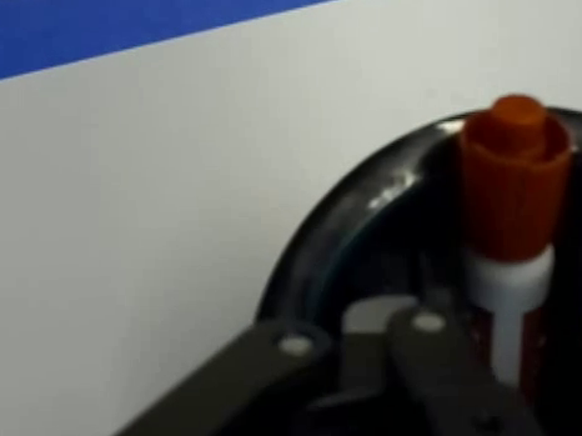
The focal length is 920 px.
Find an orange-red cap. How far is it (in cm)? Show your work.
Location: (513, 135)
Opposite edges: (515, 95), (515, 260)
Size in the image = 260 − 95 = 165 px
Physical size ≈ 2.7 cm
Distance from the camera = focal length × physical size ÷ size in the image = 920 × 2.7 ÷ 165 = 15.1 cm
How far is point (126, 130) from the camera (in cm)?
24.8
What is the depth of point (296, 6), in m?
0.26
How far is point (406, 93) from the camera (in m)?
0.26
